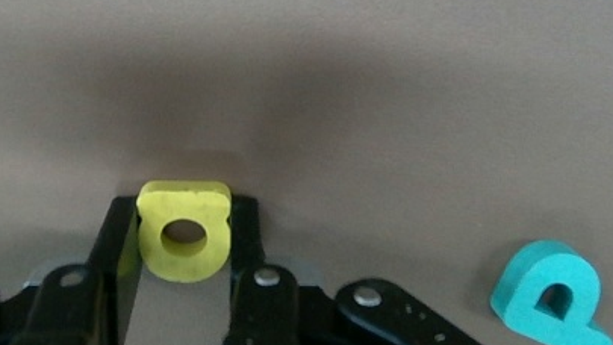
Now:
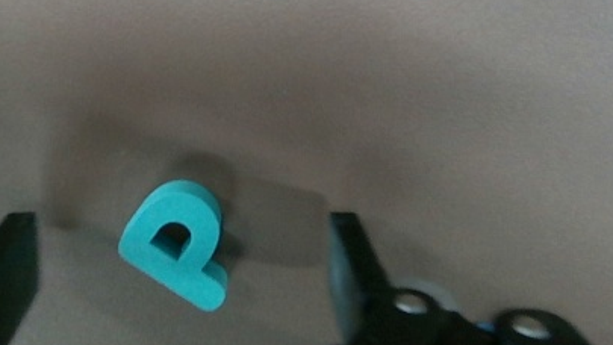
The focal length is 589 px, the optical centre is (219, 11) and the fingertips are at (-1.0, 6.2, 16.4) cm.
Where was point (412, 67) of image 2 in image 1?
out of view
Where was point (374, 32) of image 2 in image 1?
out of view
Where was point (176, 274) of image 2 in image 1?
[564, 334]
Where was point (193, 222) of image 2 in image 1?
[573, 280]
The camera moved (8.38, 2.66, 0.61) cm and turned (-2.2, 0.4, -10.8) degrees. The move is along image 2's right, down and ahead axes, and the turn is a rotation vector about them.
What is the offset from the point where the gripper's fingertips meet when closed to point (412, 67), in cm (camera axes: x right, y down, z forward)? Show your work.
In image 1: out of view, so can't triangulate
Depth ≈ 14.8 cm
Right of the camera = (x − centre x) × depth ÷ focal length = (412 − 219) × 14.8 ÷ 589 = 4.8 cm
Down from the camera = (y − centre y) × depth ÷ focal length = (67 − 11) × 14.8 ÷ 589 = 1.4 cm
From the fingertips = (right, down, depth) − fingertips = (4.8, 1.4, 14.8) − (-1.0, 6.2, 16.4) = (5.8, -4.8, -1.6) cm
Would closing now pinch that exact spot? no
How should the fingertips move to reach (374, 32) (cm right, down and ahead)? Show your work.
In image 1: out of view, so can't triangulate
Depth ≈ 14.7 cm
Right of the camera = (x − centre x) × depth ÷ focal length = (374 − 219) × 14.7 ÷ 589 = 3.9 cm
Down from the camera = (y − centre y) × depth ÷ focal length = (32 − 11) × 14.7 ÷ 589 = 0.5 cm
From the fingertips = (right, down, depth) − fingertips = (3.9, 0.5, 14.7) − (-1.0, 6.2, 16.4) = (4.9, -5.7, -1.7) cm
Would closing now pinch that exact spot? no
